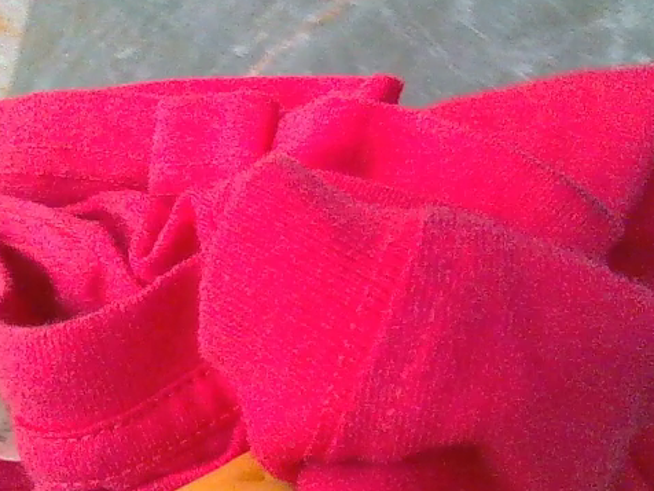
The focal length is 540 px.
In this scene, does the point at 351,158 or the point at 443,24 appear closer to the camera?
the point at 351,158

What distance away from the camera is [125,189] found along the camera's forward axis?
0.411 feet

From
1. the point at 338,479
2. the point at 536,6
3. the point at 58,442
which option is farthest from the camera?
the point at 536,6

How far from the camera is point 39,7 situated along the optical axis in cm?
59.6

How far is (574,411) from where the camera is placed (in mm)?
61

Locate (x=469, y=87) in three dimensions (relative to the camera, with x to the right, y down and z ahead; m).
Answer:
(0.050, -0.055, 0.192)

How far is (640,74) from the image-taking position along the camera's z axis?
0.118m

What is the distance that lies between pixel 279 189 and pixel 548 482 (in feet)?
0.147

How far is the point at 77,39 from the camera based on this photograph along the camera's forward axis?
48.5 centimetres

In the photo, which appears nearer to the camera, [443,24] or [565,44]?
[565,44]

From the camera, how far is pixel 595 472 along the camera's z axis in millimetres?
61

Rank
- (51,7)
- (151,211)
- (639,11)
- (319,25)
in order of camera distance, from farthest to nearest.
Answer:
1. (51,7)
2. (319,25)
3. (639,11)
4. (151,211)

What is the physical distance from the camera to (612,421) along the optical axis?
0.205 feet

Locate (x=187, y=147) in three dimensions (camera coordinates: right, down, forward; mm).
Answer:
(-30, -21, 115)

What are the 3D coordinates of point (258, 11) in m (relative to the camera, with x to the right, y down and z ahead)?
(-0.037, -0.125, 0.294)

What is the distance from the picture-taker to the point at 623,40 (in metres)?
0.160

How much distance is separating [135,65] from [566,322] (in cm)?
38.9

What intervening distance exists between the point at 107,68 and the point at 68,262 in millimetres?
363

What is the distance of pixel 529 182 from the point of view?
0.278ft

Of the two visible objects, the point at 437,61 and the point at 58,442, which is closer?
the point at 58,442

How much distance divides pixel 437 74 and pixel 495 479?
0.559 ft

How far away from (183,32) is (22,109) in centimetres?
23.9

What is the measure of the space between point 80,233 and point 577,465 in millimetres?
98
